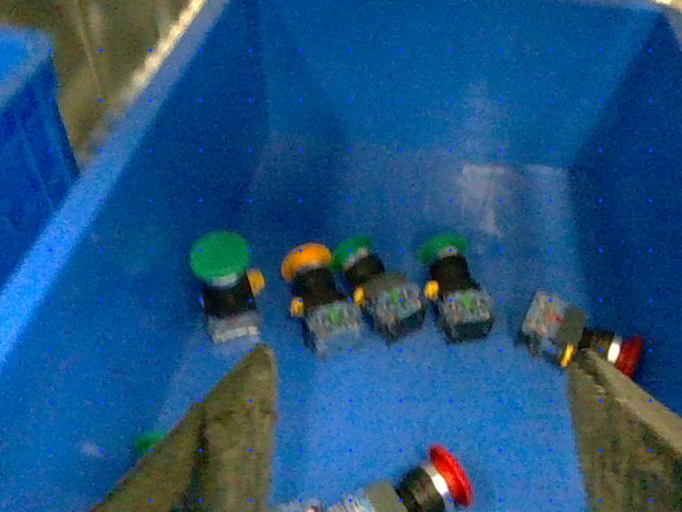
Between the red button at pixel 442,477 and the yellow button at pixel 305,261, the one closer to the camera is the red button.
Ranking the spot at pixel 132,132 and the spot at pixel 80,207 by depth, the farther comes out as the spot at pixel 132,132.
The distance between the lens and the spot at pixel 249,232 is 0.51m.
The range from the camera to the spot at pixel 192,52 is 0.38m.
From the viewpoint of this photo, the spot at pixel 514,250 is 0.51m away.
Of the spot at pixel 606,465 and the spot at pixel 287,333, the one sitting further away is the spot at pixel 287,333.
